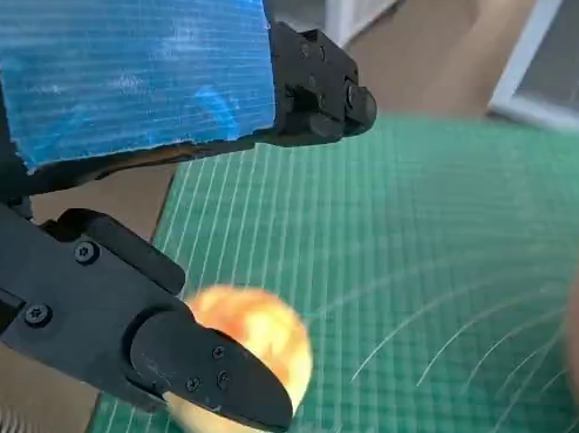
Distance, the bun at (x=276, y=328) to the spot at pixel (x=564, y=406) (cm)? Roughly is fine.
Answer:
17
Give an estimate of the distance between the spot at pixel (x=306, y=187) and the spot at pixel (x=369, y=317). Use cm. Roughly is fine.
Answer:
11
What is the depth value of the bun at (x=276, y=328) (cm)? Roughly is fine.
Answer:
22
